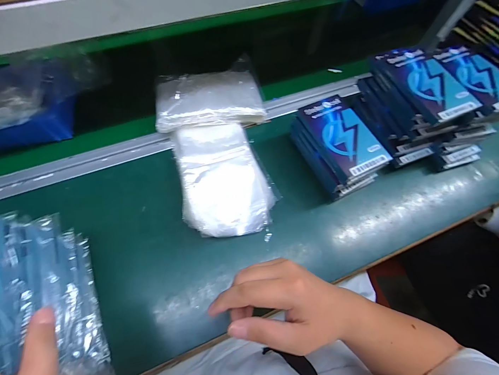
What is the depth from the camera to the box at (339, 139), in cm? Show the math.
Edge pixels: (316, 102), (369, 172)
Physical size across the line of sight ≈ 13.2 cm
Size in pixels = √((369 - 316)² + (172 - 102)²) = 88 px
Focal length ≈ 240 px
Depth = focal length × physical size / size in pixels = 240 × 13.2 / 88 = 36.0 cm
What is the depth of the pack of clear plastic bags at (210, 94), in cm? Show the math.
Edge pixels: (156, 114), (259, 88)
Physical size across the line of sight ≈ 19.4 cm
Size in pixels = √((259 - 156)² + (114 - 88)²) = 106 px
Depth = focal length × physical size / size in pixels = 240 × 19.4 / 106 = 43.9 cm
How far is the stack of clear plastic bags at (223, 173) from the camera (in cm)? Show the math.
Edge pixels: (223, 124), (223, 237)
Physical size across the line of sight ≈ 17.7 cm
Size in pixels = 237 - 124 = 113 px
Depth = focal length × physical size / size in pixels = 240 × 17.7 / 113 = 37.6 cm
